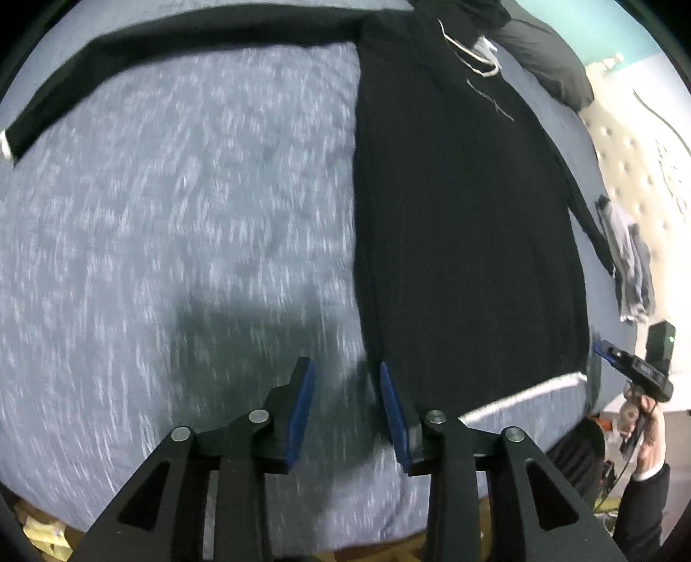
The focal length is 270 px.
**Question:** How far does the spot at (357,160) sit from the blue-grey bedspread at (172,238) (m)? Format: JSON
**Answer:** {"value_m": 0.136}

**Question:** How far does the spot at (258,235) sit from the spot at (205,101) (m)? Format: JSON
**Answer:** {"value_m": 0.116}

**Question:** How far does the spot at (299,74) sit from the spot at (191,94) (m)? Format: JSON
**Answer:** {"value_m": 0.094}

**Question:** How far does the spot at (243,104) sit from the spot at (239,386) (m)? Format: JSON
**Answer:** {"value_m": 0.185}

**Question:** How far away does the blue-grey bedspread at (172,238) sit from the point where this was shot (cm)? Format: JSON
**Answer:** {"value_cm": 11.6}

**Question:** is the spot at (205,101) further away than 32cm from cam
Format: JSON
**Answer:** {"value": false}

